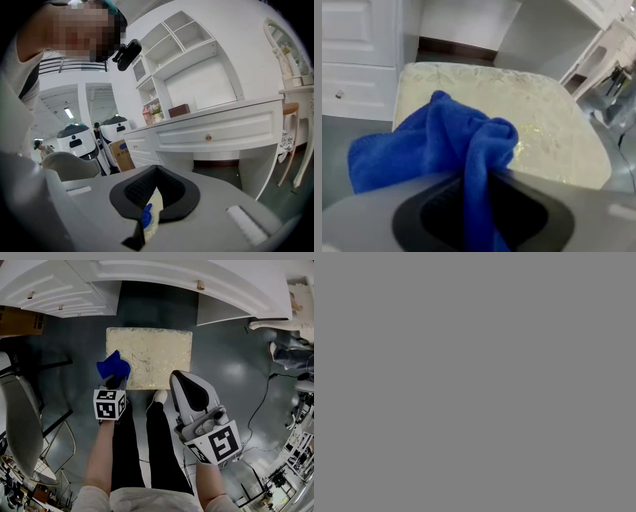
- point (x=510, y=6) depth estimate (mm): 675
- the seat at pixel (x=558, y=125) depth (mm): 207
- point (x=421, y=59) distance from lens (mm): 805
